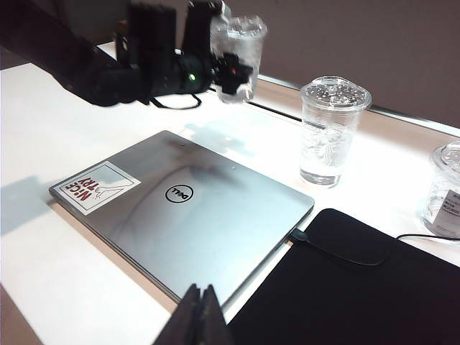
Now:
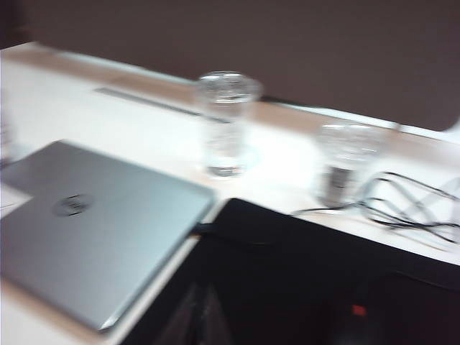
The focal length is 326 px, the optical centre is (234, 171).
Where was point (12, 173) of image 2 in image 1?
[122, 158]
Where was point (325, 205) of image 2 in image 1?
[436, 233]
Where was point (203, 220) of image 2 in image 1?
[299, 227]
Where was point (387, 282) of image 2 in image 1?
out of view
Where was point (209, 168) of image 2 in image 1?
[304, 174]
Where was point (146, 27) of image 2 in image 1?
hidden
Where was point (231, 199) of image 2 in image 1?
[329, 210]
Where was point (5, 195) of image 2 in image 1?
[116, 176]
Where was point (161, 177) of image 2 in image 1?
[257, 177]
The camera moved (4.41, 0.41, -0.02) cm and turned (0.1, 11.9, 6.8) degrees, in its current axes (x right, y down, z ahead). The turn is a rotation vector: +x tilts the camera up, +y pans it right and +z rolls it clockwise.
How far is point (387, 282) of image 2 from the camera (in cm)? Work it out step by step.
Match in image 1: out of view, so can't triangulate
Estimated depth ≈ 37.5 cm
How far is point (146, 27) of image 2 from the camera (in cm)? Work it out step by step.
Match in image 1: hidden, so can't triangulate
Estimated depth ≈ 80.9 cm
